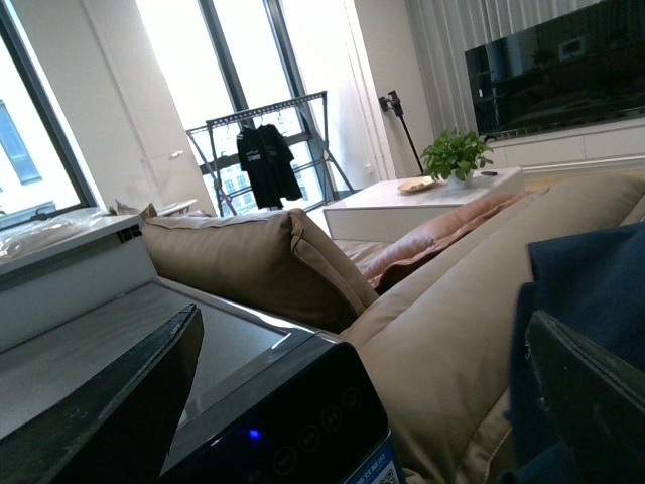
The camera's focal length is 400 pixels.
Input: am i right that point (232, 221) is further from camera than point (169, 432)
Output: yes
Input: Out of point (111, 321) and point (612, 407), which is closer in?
Output: point (612, 407)
Input: Give the depth of point (92, 335) relative to the camera.
Output: 0.516 m
Input: Give me the depth of point (417, 467).
Output: 0.391 m
Input: I need to know: is point (445, 269) over 0.3 m from the camera?
Output: yes
Input: how far between point (445, 269) and point (232, 221)
Output: 0.421 m
